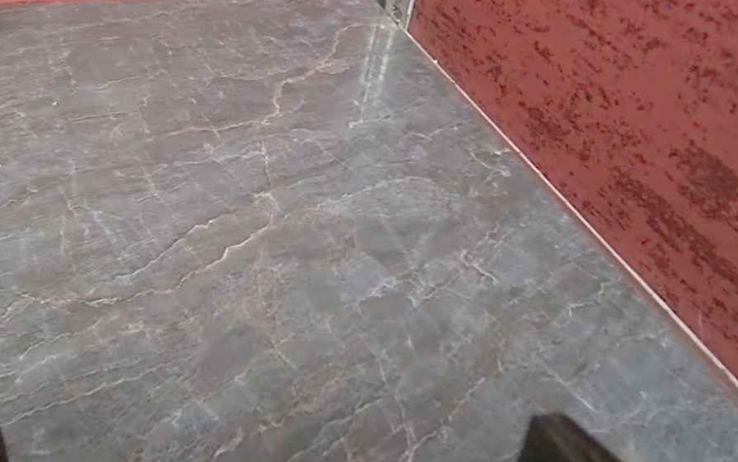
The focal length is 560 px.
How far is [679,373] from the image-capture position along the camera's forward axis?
305 millimetres

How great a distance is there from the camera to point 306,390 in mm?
250

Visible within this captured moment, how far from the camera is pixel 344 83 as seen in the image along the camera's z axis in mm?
414

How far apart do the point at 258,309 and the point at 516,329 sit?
12.5 centimetres

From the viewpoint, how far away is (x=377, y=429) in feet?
0.810

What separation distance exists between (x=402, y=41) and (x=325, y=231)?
0.229 m

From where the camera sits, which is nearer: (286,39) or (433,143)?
(433,143)

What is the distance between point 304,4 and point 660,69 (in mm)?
278

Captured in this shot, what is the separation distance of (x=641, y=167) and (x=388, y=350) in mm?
225

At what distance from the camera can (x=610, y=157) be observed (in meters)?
0.418

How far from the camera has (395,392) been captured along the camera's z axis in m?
0.261

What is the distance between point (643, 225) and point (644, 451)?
17.4cm

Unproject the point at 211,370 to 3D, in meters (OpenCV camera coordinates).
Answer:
(-0.069, 0.055, 0.243)

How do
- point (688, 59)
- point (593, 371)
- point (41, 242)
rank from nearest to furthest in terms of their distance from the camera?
point (41, 242) < point (593, 371) < point (688, 59)

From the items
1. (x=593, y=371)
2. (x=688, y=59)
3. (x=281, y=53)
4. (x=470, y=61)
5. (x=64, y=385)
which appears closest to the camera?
(x=64, y=385)

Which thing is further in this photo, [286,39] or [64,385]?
[286,39]

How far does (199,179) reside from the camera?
316 millimetres

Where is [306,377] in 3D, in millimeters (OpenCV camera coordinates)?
(-30, 58, 253)

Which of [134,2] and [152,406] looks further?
[134,2]

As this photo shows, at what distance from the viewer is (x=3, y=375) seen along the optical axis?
21.6 centimetres

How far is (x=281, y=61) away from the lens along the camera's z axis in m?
0.419

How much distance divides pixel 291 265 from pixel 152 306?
0.237ft

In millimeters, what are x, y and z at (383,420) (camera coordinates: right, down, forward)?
(2, 71, 251)
